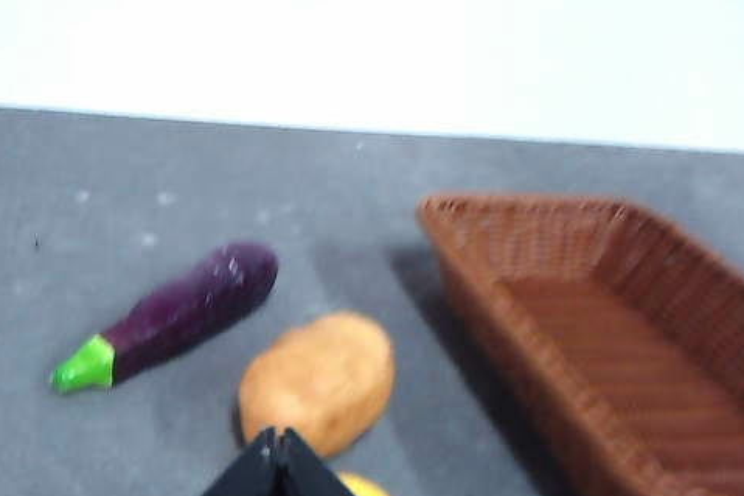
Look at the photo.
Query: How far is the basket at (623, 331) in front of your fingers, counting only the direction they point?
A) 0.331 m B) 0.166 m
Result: A)
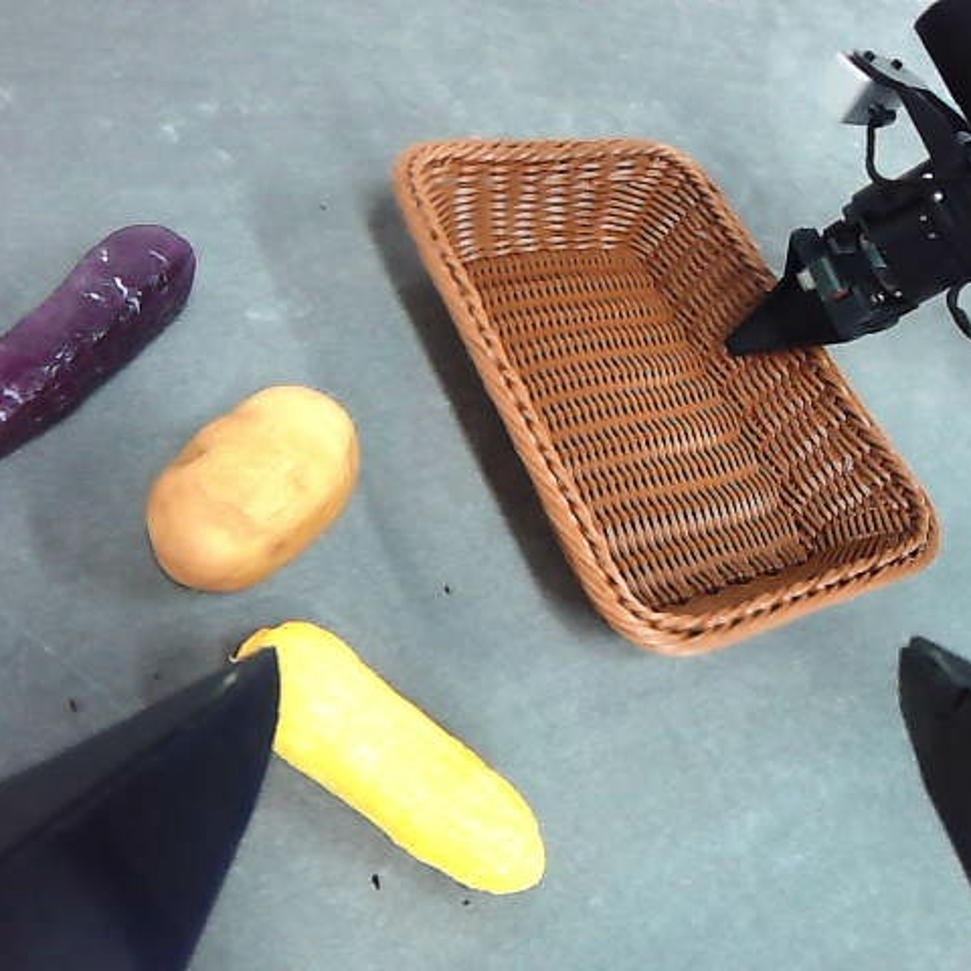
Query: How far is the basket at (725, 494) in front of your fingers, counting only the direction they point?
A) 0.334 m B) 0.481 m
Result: A)
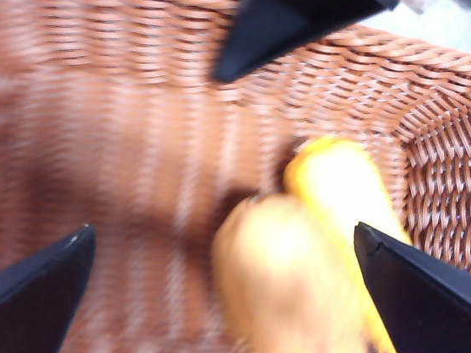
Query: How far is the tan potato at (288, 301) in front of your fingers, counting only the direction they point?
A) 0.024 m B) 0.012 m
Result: A)
